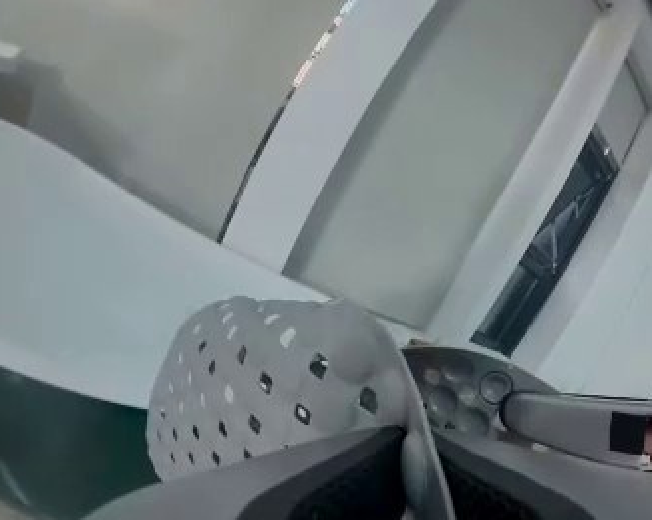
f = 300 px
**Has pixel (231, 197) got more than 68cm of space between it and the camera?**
yes

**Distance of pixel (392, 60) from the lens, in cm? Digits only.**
85.1

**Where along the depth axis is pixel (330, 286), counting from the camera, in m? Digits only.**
1.239

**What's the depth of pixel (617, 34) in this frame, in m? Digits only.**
0.881

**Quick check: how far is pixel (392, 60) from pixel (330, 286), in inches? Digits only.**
33.8

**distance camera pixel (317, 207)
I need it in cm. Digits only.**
111.9

